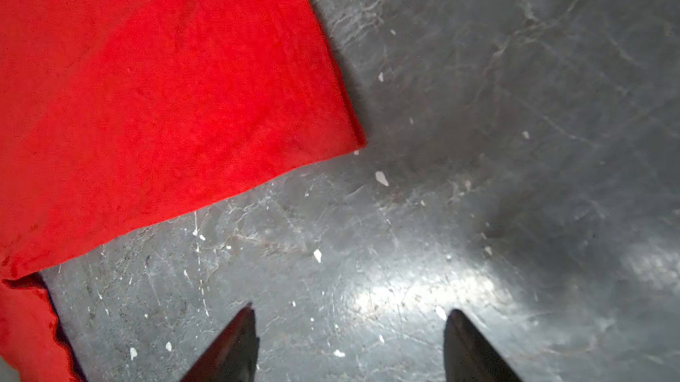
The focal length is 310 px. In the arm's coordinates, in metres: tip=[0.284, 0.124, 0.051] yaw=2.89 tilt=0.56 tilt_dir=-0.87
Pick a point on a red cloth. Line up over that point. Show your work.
Red cloth: at (140, 67)
Going straight down, the gripper lands at: (393, 258)
Error right in the picture ~ -0.155 m
Error up in the picture ~ 0.079 m
Picture right, in the arm's axes = (cos(yaw), sin(yaw)) = (cos(2.89), sin(2.89)) = (-0.969, 0.249)
Picture up, in the arm's axes = (-sin(yaw), cos(yaw)) = (-0.249, -0.969)
Move = error right * picture right + error up * picture up = -0.155 * (-0.969, 0.249) + 0.079 * (-0.249, -0.969) = (0.131, -0.115) m
Goal = tip + move = (0.284, 0.124) + (0.131, -0.115) = (0.415, 0.009) m
Distance to move = sqrt(0.131**2 + (-0.115)**2) = 0.174 m
Lined up already (within 0.02 m)? 0.174 >= 0.02, so no
